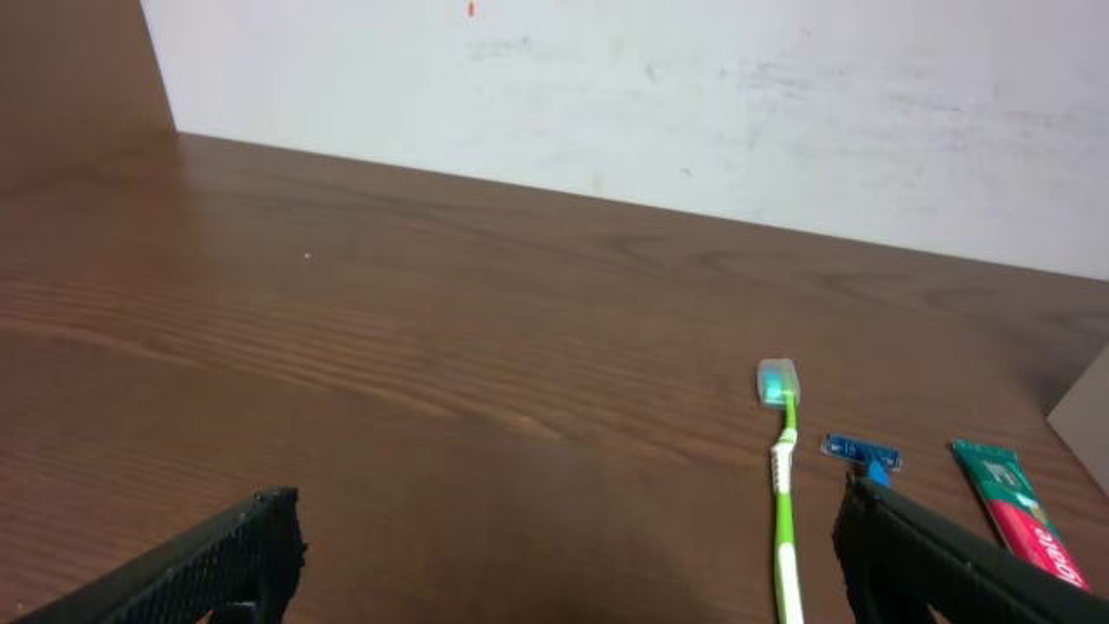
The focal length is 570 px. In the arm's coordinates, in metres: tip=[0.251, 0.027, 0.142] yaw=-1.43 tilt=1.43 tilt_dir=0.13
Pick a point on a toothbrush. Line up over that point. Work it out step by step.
Toothbrush: at (780, 389)
Where the gripper would land: below the picture
Offset right in the picture ≈ 0.159 m
Offset up in the picture ≈ 0.209 m
Picture right, in the arm's axes = (cos(yaw), sin(yaw)) = (cos(-1.43), sin(-1.43)) = (0.140, -0.990)
Picture up, in the arm's axes = (-sin(yaw), cos(yaw)) = (0.990, 0.140)
Move = offset right × picture right + offset up × picture up = 0.159 × (0.140, -0.990) + 0.209 × (0.990, 0.140) = (0.229, -0.128) m
New position = tip + move = (0.251, 0.027) + (0.229, -0.128) = (0.480, -0.101) m
Length of the move = √(0.229² + (-0.128)²) = 0.262 m
Lined up before moving (within 0.02 m)? 0.262 ≥ 0.02, so no
